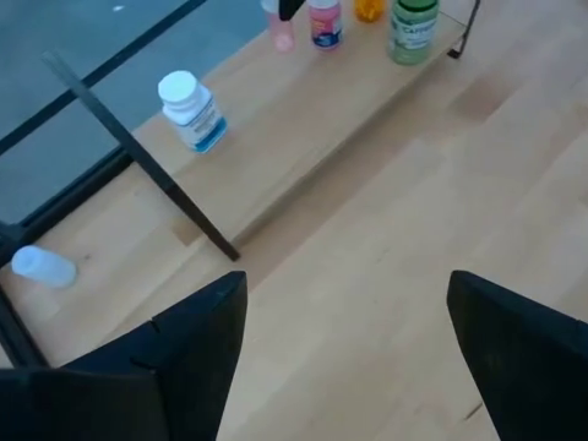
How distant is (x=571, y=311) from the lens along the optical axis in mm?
387

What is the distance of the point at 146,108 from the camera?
1680 millimetres

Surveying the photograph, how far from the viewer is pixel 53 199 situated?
50.8 cm

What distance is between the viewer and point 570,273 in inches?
15.80

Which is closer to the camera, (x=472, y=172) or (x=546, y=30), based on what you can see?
(x=472, y=172)

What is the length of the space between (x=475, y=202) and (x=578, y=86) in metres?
0.22

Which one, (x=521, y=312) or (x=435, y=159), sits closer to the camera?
(x=521, y=312)

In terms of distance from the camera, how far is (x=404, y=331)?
1.320 ft

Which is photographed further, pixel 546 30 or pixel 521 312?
pixel 546 30

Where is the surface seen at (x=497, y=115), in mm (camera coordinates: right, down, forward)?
(255, -131, 485)

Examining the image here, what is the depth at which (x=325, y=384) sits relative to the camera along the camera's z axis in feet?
1.29

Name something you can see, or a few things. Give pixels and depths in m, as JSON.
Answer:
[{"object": "small bottle", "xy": [41, 266], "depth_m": 0.426}]

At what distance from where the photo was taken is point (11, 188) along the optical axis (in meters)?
1.62

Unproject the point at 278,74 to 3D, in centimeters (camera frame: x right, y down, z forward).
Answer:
(-1.9, -18.1, 49.4)

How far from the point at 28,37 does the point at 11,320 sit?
6.672 ft

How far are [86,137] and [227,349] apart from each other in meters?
1.82

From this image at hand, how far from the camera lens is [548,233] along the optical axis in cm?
42.0

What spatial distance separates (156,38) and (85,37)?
35.8cm
